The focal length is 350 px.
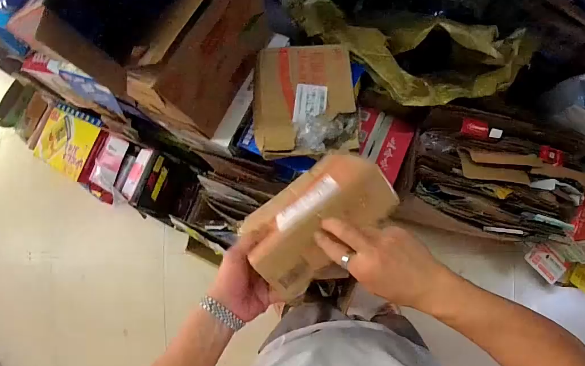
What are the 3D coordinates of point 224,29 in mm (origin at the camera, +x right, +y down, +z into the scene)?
(-155, -336, 703)

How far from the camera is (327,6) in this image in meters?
0.847

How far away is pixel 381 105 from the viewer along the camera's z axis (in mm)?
1075

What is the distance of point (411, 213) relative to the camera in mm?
1021

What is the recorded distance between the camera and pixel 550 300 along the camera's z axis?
4.082ft

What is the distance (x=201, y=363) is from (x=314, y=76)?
650 mm

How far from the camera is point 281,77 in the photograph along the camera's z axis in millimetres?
788

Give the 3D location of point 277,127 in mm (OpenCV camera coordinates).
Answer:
(-34, -123, 761)

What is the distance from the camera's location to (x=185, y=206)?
127.5cm

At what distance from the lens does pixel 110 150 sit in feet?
4.097

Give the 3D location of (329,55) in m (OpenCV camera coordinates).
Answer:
(0.082, -0.313, 0.811)

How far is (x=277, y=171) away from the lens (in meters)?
0.912

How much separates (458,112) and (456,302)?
2.319 ft

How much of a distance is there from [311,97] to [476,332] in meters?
0.605

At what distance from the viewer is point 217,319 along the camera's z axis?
42.1cm
